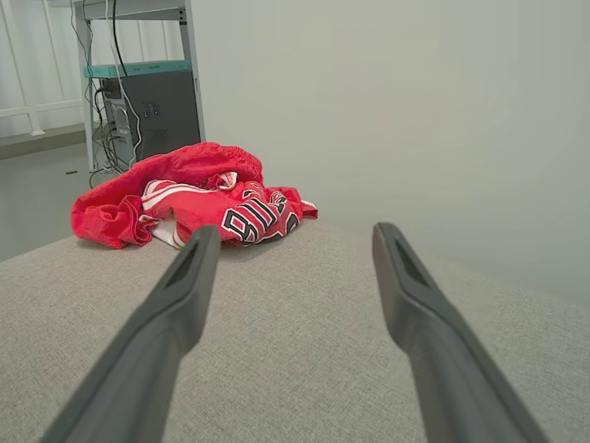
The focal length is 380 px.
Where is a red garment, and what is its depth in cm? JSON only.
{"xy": [199, 181], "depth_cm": 49.1}
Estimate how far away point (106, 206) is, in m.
0.454
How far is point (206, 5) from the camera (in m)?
0.898
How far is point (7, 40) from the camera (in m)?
2.255
